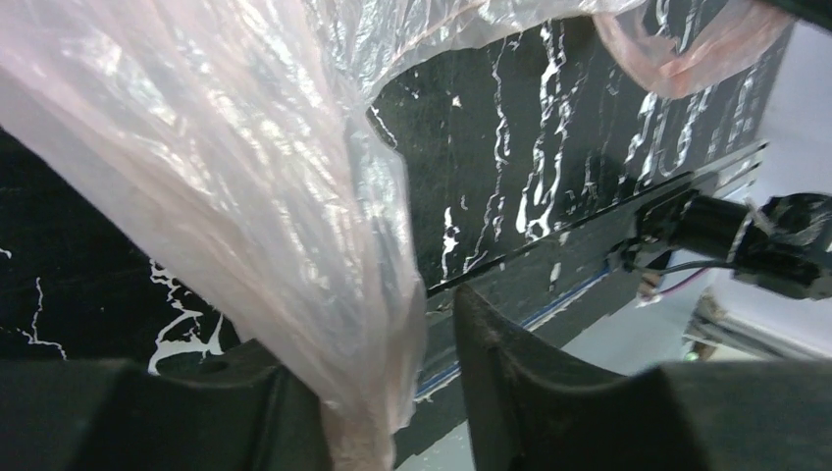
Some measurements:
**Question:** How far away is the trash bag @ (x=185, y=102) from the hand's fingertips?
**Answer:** 8.7 cm

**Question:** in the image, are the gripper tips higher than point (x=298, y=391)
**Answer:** yes

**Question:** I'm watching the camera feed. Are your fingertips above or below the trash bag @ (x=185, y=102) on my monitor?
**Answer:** below

